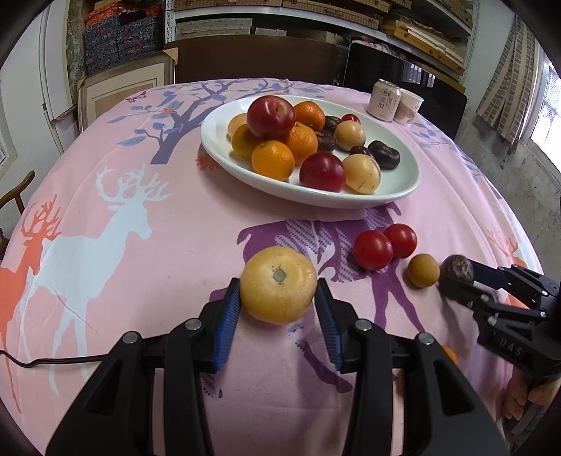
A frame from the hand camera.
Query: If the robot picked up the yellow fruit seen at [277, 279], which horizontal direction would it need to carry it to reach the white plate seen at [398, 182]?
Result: right
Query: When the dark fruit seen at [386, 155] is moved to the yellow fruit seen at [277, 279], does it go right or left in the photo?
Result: left
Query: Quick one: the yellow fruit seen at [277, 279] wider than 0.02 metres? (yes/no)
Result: Yes.
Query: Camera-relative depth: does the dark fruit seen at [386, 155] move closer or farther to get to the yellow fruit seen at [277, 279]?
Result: closer
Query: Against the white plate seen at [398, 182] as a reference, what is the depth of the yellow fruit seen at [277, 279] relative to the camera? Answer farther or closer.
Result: closer
